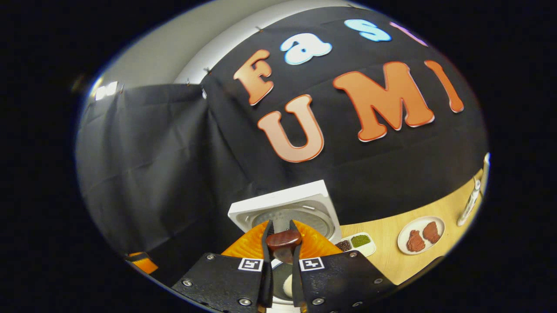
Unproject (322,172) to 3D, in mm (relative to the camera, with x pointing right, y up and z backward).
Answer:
(203, -72, -638)

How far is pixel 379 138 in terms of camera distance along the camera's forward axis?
0.44 m

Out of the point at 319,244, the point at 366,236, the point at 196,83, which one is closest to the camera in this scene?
the point at 319,244

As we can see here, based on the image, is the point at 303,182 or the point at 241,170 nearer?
the point at 303,182

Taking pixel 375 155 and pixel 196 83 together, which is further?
pixel 196 83

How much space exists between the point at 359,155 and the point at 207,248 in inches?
35.25

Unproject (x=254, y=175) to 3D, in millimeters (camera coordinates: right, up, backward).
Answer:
(-166, -117, -879)

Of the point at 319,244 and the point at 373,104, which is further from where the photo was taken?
the point at 373,104

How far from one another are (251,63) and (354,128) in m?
0.68

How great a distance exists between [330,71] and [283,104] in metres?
0.29

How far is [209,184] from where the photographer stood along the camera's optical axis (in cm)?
67.7

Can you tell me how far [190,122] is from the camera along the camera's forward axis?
700 millimetres

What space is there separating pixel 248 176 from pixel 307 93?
665 mm

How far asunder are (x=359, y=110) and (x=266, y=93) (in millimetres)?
457

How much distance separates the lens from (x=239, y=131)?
82.0cm

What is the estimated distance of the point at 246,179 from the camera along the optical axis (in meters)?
0.88

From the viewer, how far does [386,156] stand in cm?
44.4

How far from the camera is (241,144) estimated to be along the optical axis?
84.2cm

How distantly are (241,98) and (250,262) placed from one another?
0.85 meters

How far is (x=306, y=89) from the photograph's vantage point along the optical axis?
52.1 centimetres

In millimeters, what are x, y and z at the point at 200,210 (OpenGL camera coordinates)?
(-408, -295, -577)

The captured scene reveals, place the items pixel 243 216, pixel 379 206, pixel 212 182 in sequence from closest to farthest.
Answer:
pixel 243 216
pixel 379 206
pixel 212 182

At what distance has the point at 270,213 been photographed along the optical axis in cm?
26.5
